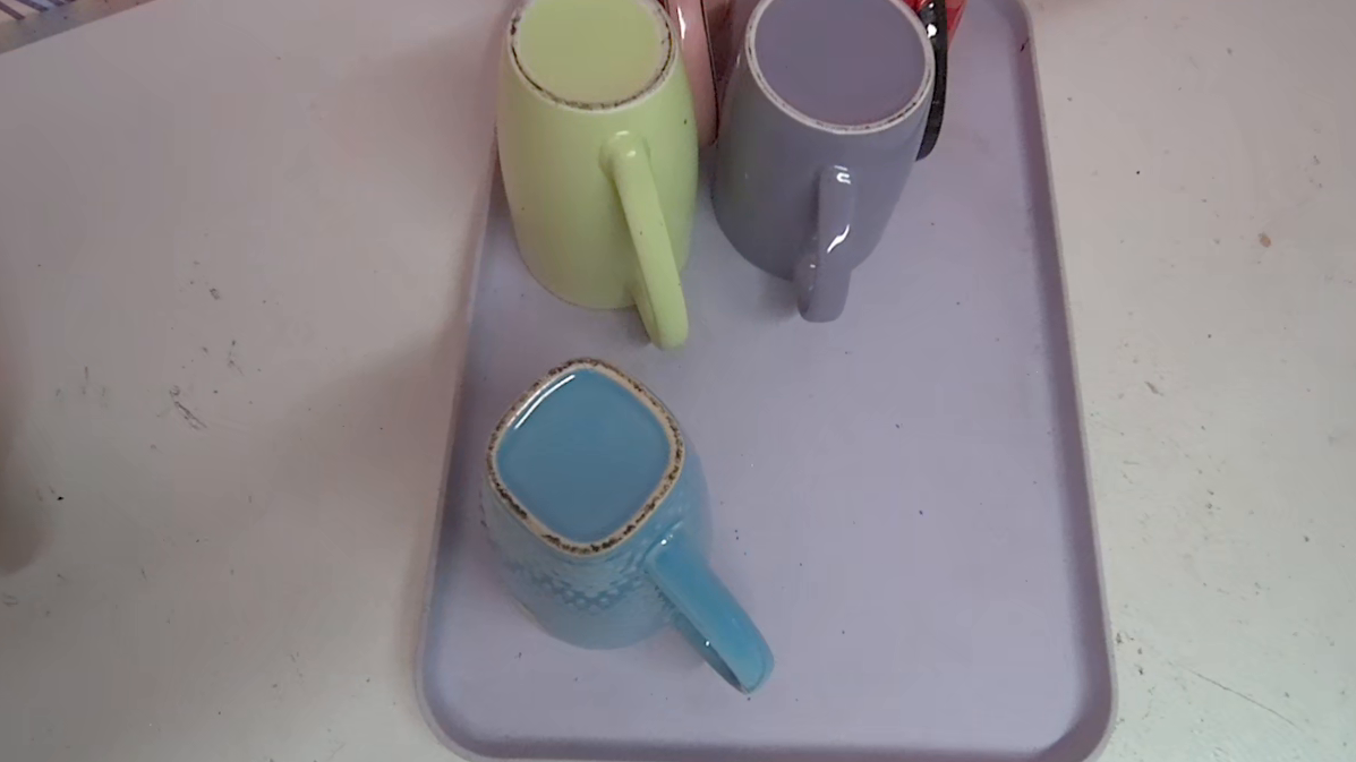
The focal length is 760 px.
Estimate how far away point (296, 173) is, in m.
0.354
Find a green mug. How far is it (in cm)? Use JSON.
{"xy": [594, 80], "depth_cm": 25.4}
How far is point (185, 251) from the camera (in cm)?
33.7
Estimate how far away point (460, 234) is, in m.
0.351
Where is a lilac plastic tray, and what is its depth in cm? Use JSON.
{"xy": [888, 429], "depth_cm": 33.5}
